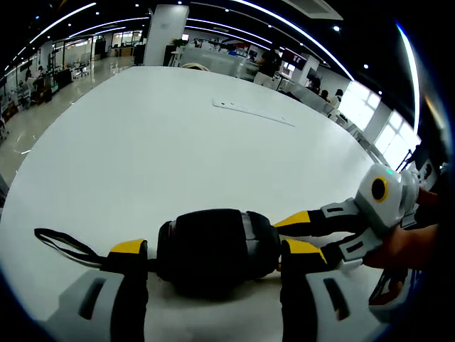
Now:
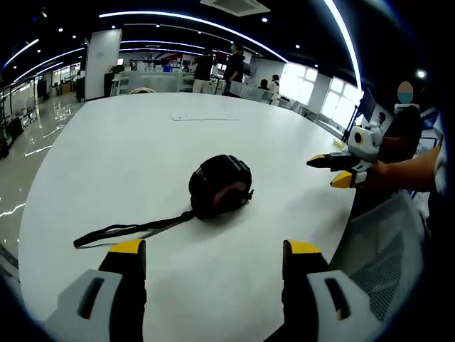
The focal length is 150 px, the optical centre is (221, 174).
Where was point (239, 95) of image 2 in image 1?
[300, 99]
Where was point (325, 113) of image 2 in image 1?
[377, 146]
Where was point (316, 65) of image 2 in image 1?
[379, 92]
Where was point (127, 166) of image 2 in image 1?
[121, 154]
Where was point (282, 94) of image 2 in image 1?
[342, 112]
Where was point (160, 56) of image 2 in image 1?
[227, 41]
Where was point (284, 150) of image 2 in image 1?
[336, 185]
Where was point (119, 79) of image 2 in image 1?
[179, 52]
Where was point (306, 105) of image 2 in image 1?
[362, 131]
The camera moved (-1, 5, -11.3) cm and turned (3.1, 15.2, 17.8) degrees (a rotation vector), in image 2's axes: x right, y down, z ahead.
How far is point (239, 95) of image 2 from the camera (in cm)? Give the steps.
Match in image 1: (300, 99)
Lens distortion: too large to triangulate
Depth by eye ≈ 176.4 cm
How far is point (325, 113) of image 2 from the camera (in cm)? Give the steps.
Match in image 1: (377, 146)
Lens distortion: too large to triangulate
Depth by eye ≈ 416.4 cm
